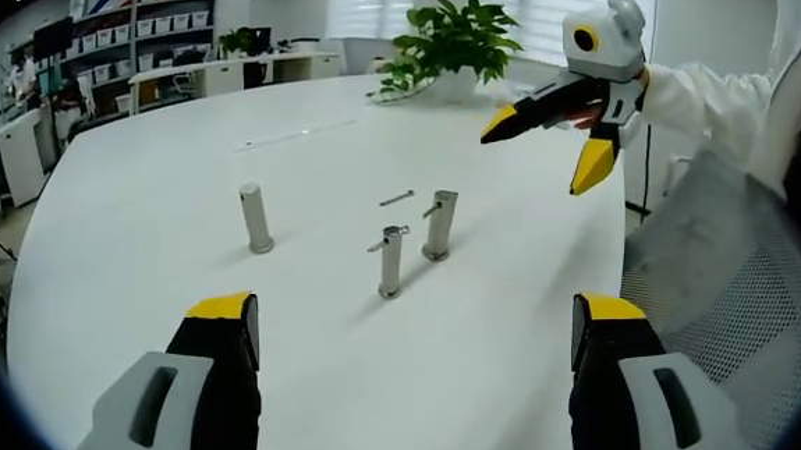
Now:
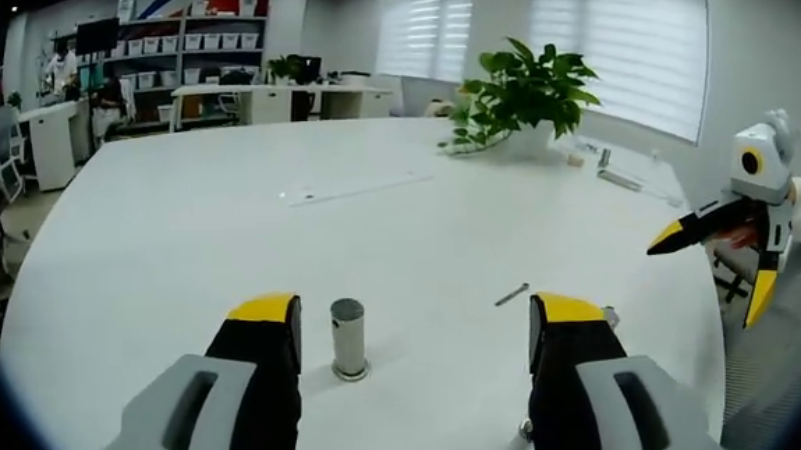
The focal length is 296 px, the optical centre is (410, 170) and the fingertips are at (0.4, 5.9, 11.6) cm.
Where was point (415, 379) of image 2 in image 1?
[306, 252]
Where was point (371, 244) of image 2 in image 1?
[292, 172]
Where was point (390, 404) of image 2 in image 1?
[285, 267]
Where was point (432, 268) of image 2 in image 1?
[336, 183]
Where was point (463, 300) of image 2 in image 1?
[354, 202]
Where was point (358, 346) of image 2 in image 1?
[260, 220]
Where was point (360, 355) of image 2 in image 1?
[265, 231]
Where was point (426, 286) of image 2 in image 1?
[328, 195]
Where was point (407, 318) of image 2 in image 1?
[308, 215]
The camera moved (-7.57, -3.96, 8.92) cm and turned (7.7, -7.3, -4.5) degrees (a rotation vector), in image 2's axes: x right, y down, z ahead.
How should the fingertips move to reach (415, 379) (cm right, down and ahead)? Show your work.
Match in image 1: (306, 252)
Lens distortion: too large to triangulate
Depth by eye ~ 16.8 cm
Right of the camera ~ 0.4 cm
Down from the camera ~ 14.6 cm
Offset = (right, down, depth) - fingertips = (0.4, 14.6, 16.8) - (0.4, 5.9, 11.6) = (0.0, 8.7, 5.2) cm
Would closing now pinch that exact spot? no
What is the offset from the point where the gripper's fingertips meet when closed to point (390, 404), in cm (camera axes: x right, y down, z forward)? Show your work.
Match in image 1: (285, 267)
Lens distortion: too large to triangulate
Depth by eye ~ 14.5 cm
Right of the camera ~ -1.3 cm
Down from the camera ~ 15.0 cm
Offset = (right, down, depth) - fingertips = (-1.3, 15.0, 14.5) - (0.4, 5.9, 11.6) = (-1.7, 9.1, 2.9) cm
Would closing now pinch that exact spot? no
